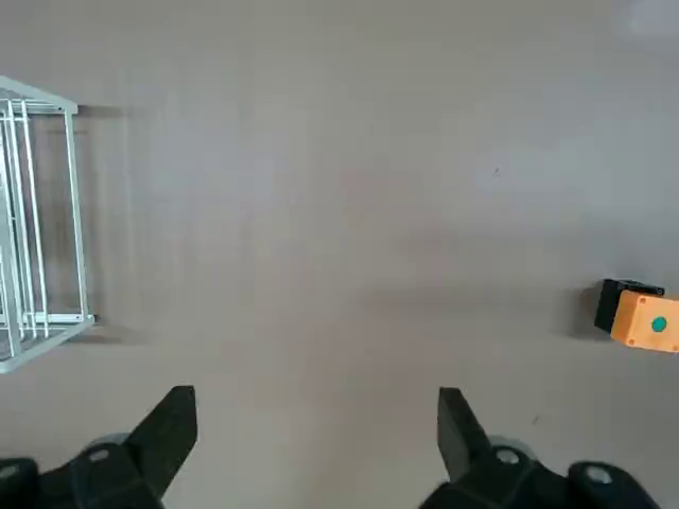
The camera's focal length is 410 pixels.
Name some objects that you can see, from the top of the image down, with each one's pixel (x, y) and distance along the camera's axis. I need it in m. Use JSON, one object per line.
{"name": "white wire rack", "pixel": [44, 301], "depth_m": 0.587}
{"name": "orange and black block", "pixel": [636, 314], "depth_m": 0.543}

